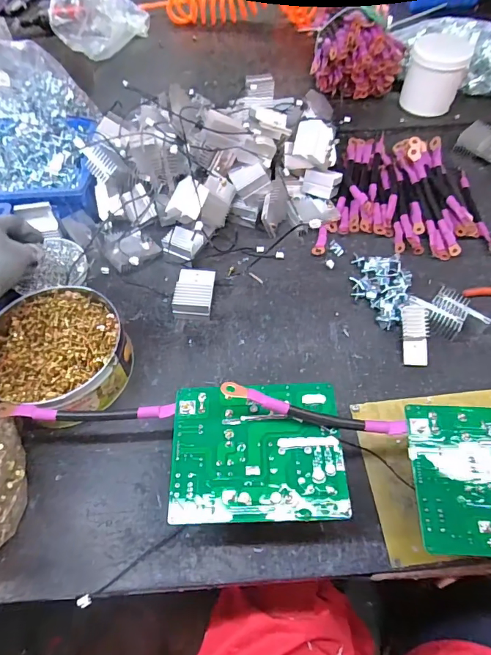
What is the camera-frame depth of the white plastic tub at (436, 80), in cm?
77.1
